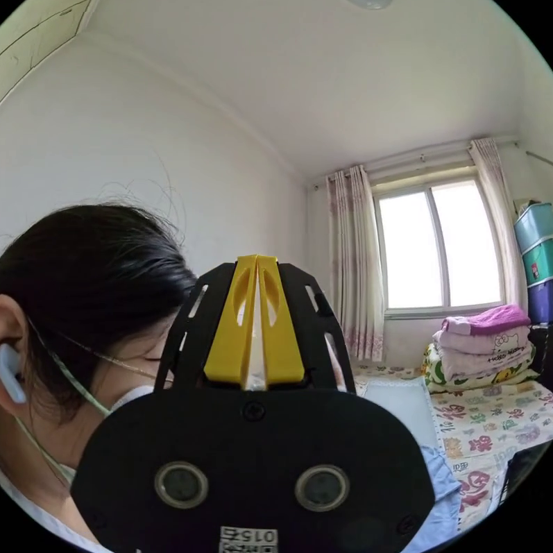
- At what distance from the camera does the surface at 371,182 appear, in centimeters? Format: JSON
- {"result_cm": 287.2}
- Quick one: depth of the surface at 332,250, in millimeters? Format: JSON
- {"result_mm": 2916}
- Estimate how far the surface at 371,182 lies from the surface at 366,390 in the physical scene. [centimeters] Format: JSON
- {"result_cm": 301.3}
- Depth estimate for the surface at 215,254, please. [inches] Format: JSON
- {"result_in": 70.6}
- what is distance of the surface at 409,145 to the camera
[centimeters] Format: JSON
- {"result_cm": 222.6}
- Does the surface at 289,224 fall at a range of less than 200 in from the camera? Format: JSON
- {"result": true}
